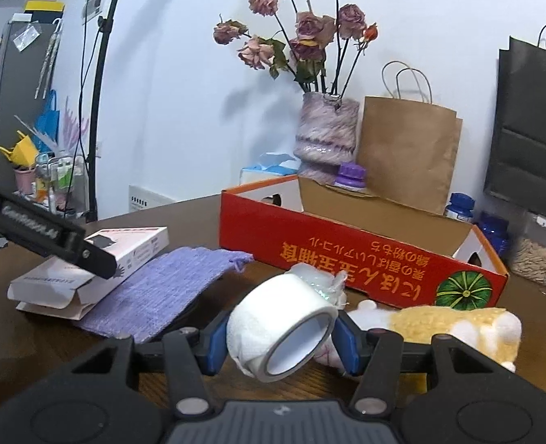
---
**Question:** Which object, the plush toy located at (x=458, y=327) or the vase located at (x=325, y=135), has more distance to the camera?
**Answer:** The vase is the more distant one.

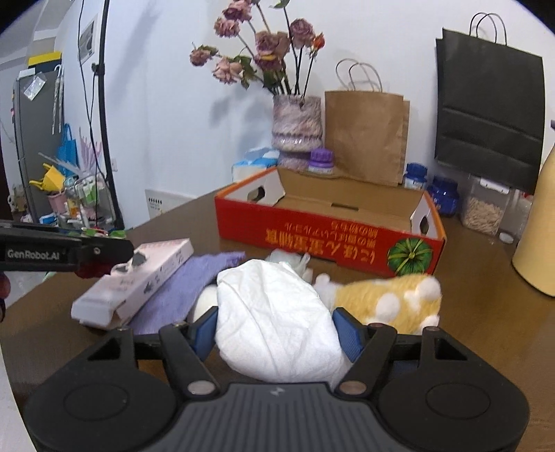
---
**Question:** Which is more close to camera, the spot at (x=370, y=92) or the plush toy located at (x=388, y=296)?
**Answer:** Should be the plush toy located at (x=388, y=296).

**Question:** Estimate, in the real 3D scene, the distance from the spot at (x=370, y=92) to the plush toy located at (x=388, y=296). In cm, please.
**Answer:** It's about 52.9cm.

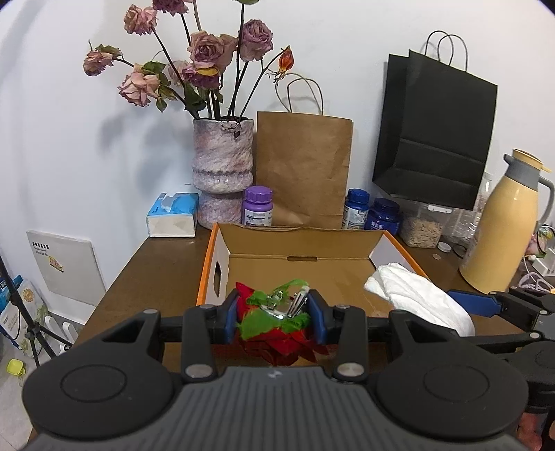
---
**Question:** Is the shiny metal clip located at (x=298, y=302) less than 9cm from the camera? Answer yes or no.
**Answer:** No

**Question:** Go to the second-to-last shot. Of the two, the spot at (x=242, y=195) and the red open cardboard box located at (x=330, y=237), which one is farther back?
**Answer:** Looks like the spot at (x=242, y=195).

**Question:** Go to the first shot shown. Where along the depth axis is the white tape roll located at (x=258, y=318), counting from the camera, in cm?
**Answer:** Its depth is about 11.2cm.

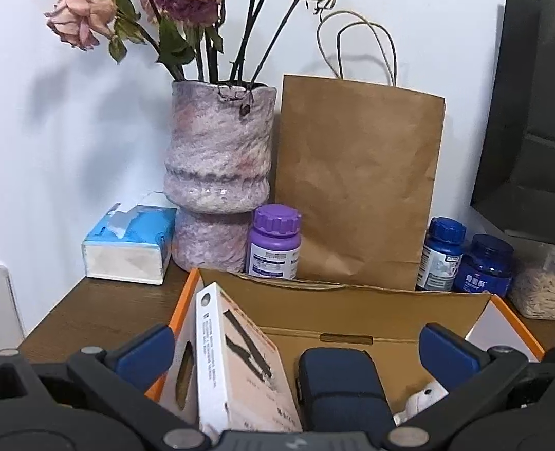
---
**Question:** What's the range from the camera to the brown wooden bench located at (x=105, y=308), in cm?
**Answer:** Approximately 38.9cm.

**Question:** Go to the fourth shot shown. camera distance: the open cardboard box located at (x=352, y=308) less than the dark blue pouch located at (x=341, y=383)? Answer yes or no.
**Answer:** No

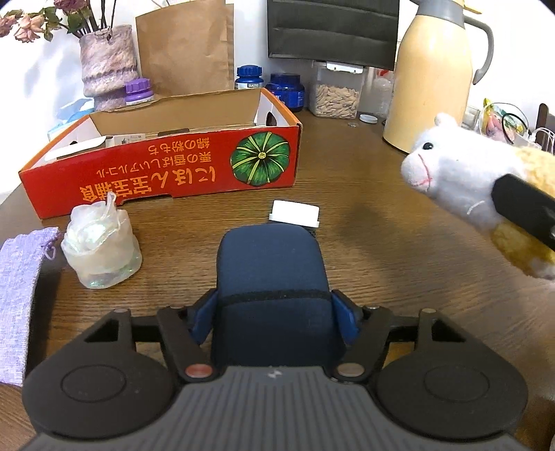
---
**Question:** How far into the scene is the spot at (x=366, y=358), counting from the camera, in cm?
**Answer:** 6.4cm.

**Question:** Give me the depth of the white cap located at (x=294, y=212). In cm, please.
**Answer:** The depth is 20.9cm.

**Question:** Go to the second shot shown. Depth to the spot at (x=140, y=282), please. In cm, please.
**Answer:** Its depth is about 23.7cm.

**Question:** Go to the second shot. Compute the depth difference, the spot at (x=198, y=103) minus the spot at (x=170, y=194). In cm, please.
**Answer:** Something like -29.5cm.

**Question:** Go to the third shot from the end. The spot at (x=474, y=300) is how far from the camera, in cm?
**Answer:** 16.3cm, roughly.

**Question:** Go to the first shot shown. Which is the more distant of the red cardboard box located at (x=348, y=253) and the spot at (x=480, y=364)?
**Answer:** The more distant is the red cardboard box located at (x=348, y=253).

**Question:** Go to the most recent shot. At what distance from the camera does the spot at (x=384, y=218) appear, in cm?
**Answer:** About 24.3cm from the camera.

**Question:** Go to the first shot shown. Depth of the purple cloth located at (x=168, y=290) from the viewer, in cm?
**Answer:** Somewhere near 21.2cm.

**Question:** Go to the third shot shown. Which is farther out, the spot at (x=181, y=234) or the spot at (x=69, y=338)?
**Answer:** The farther one is the spot at (x=69, y=338).

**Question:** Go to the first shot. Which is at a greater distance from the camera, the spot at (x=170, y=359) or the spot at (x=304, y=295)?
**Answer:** It's the spot at (x=304, y=295).

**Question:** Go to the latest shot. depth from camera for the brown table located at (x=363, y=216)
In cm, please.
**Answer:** Roughly 24.5cm.

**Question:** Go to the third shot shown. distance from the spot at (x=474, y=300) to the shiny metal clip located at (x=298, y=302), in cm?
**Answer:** Looks like 15.9cm.

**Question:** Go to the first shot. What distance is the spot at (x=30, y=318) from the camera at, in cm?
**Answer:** It's about 18.2cm away.

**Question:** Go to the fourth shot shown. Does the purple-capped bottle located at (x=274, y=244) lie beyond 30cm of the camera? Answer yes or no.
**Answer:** Yes

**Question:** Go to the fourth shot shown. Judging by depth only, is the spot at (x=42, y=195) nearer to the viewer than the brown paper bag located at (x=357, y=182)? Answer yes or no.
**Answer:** No

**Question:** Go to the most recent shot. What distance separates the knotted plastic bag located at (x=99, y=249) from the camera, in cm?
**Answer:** Its depth is about 13.7cm.

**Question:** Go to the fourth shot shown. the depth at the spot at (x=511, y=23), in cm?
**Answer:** It's roughly 38.6cm from the lens.

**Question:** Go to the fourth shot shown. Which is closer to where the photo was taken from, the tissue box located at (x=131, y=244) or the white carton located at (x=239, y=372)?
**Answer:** The white carton, by the look of it.

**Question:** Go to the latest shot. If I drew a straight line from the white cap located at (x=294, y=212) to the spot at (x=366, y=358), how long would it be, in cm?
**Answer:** It comes to 15.4cm.

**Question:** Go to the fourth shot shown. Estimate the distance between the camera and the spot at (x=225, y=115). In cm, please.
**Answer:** Its depth is about 39.2cm.

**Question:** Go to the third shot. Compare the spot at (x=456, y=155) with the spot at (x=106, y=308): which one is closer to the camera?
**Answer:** The spot at (x=106, y=308) is closer.

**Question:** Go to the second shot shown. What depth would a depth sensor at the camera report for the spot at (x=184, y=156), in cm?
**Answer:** 97.3cm from the camera.

